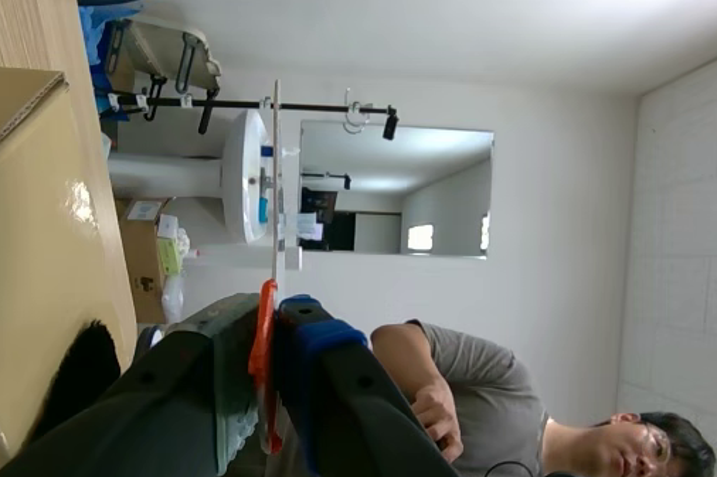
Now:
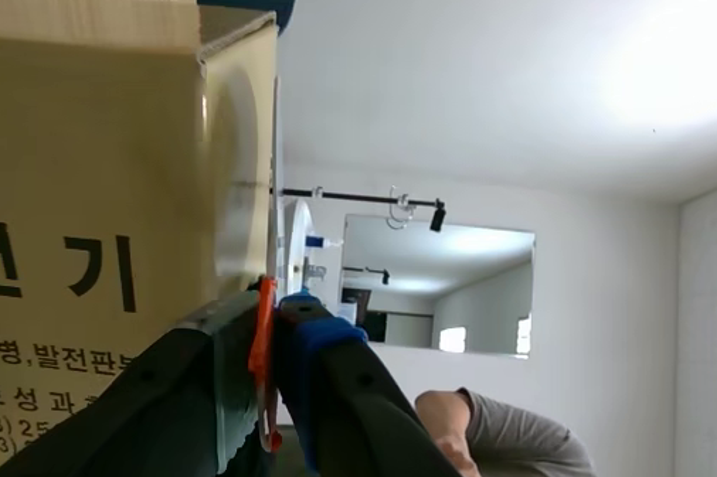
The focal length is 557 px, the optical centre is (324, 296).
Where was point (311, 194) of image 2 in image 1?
[258, 106]
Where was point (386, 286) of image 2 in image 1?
[349, 189]
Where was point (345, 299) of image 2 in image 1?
[307, 205]
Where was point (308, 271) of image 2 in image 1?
[265, 182]
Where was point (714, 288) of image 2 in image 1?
[667, 181]
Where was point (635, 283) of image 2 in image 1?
[592, 179]
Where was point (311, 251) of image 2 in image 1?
[267, 161]
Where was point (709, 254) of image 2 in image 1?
[664, 147]
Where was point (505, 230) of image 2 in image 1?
[463, 130]
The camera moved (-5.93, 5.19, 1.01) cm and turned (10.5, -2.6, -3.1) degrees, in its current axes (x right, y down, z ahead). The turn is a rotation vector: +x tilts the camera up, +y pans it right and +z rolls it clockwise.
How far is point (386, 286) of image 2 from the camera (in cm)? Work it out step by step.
Same point in image 1: (349, 189)
Lens distortion: small
Corrected for the turn = (349, 189) rotated by (-10.5, 2.6, 3.1) degrees = (377, 294)
Parallax in x = 377 − 386 = -9 px, too small to triangulate
Depth by eye ≈ 285.0 cm
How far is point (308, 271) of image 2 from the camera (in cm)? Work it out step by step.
Same point in image 1: (265, 182)
Lens distortion: small
Corrected for the turn = (265, 182) rotated by (-10.5, 2.6, 3.1) degrees = (295, 284)
Parallax in x = 295 − 308 = -13 px
Pixels from centre = 295 − 324 = -29 px
Depth = (focal length × move right − pixels from centre × move ahead) ÷ parallax = (557 × (-5.93) − (-29) × 1.01) ÷ (-13) = (-3303.01 − (-29.29)) ÷ (-13) = -3273.72 ÷ (-13) = 251.8 cm
